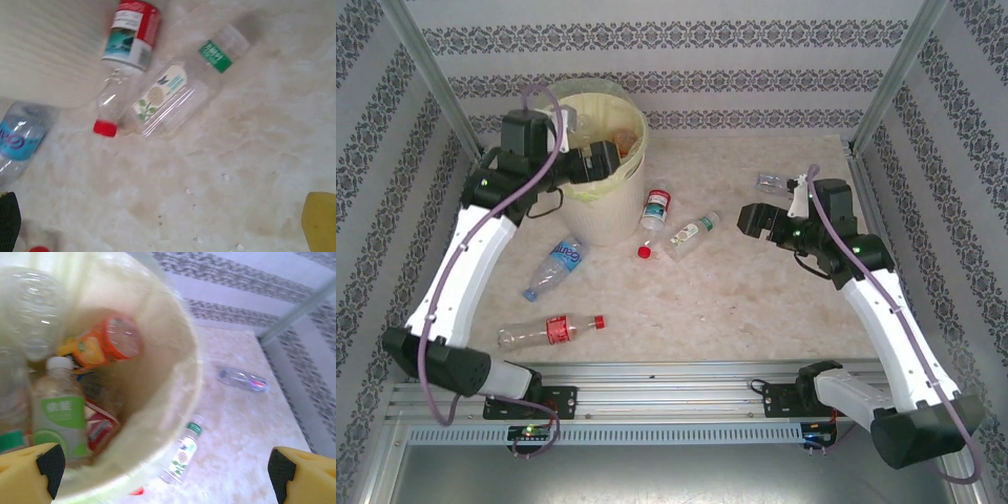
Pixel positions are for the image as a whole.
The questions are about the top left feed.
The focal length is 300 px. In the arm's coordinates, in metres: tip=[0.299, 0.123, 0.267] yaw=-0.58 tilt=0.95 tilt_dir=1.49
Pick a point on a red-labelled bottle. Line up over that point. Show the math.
Red-labelled bottle: at (127, 40)
Going straight down, the gripper lands at: (302, 201)
Error right in the image ~ -0.175 m
Error up in the image ~ 0.205 m
Image right, in the arm's axes = (cos(yaw), sin(yaw)) = (cos(-0.58), sin(-0.58)) = (0.836, -0.548)
Image up, in the arm's axes = (-sin(yaw), cos(yaw)) = (0.548, 0.836)
Move = error right * image right + error up * image up = -0.175 * (0.836, -0.548) + 0.205 * (0.548, 0.836) = (-0.034, 0.267) m
Target = tip + move = (0.299, 0.123) + (-0.034, 0.267) = (0.265, 0.390) m
Length of the move = sqrt((-0.034)**2 + 0.267**2) = 0.269 m
Already lined up (within 0.02 m)? 0.269 >= 0.02, so no
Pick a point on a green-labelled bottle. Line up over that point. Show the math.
Green-labelled bottle: at (178, 91)
Going straight down, the gripper lands at: (302, 201)
Error right in the image ~ -0.102 m
Error up in the image ~ 0.119 m
Image right, in the arm's axes = (cos(yaw), sin(yaw)) = (cos(-0.58), sin(-0.58)) = (0.836, -0.548)
Image up, in the arm's axes = (-sin(yaw), cos(yaw)) = (0.548, 0.836)
Move = error right * image right + error up * image up = -0.102 * (0.836, -0.548) + 0.119 * (0.548, 0.836) = (-0.020, 0.155) m
Target = tip + move = (0.299, 0.123) + (-0.020, 0.155) = (0.279, 0.278) m
Length of the move = sqrt((-0.020)**2 + 0.155**2) = 0.156 m
Already lined up (within 0.02 m)? 0.156 >= 0.02, so no
